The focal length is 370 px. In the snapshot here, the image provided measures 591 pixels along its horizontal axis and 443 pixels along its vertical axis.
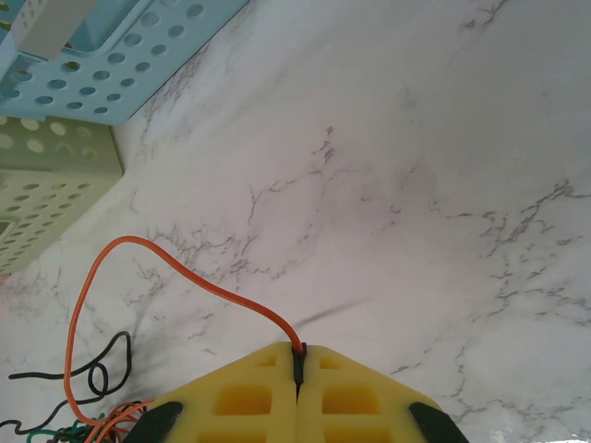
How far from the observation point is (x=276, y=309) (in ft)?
0.61

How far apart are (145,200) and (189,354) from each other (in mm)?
104

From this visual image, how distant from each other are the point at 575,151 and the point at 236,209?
0.488ft

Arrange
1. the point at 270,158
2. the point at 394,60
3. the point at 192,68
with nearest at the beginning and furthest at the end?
the point at 394,60 < the point at 270,158 < the point at 192,68

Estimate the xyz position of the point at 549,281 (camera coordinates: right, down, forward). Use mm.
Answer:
(88, 20, 124)

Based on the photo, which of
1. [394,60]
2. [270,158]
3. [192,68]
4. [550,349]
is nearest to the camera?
[550,349]

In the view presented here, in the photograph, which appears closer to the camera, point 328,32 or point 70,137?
point 328,32

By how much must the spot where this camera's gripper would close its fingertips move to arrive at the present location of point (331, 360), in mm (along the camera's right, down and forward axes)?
(7, -6, -13)

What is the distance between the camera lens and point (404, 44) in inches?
5.76

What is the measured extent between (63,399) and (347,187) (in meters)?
0.33

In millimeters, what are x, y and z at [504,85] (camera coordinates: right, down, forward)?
(74, -50, 129)

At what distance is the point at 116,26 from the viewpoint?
0.24m

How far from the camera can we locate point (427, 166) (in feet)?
0.47

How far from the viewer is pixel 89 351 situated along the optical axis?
29.1 cm

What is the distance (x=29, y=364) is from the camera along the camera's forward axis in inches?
13.87

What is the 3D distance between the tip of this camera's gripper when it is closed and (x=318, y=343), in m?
0.09

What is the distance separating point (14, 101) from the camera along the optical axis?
17.9 cm

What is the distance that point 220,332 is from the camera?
21.0 cm

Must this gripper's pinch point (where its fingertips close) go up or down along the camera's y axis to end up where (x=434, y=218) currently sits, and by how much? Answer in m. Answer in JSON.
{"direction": "up", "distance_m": 0.038}

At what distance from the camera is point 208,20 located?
0.18 metres

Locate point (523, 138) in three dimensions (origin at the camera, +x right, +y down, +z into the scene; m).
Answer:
(0.080, -0.030, 0.127)

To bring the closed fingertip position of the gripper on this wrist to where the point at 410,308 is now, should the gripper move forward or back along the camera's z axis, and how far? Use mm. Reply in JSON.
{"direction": "forward", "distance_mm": 58}

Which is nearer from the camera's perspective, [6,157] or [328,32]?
[328,32]

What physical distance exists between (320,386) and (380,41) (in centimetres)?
13.9

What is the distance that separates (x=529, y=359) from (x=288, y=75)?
0.16m

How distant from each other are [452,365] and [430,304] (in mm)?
25

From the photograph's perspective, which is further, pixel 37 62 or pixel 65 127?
pixel 65 127
